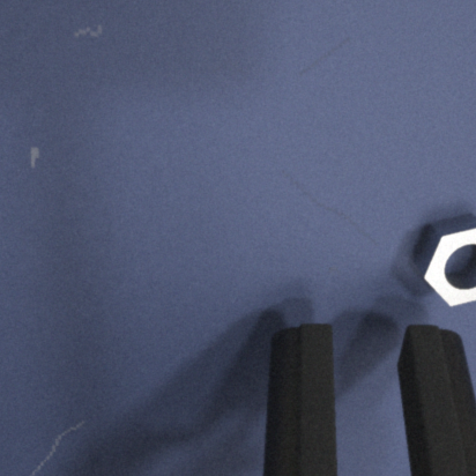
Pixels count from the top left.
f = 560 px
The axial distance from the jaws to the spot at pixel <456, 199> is 0.03 m.
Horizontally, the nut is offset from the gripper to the right.
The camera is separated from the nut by 0.15 m.
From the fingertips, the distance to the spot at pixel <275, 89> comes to 0.06 m.
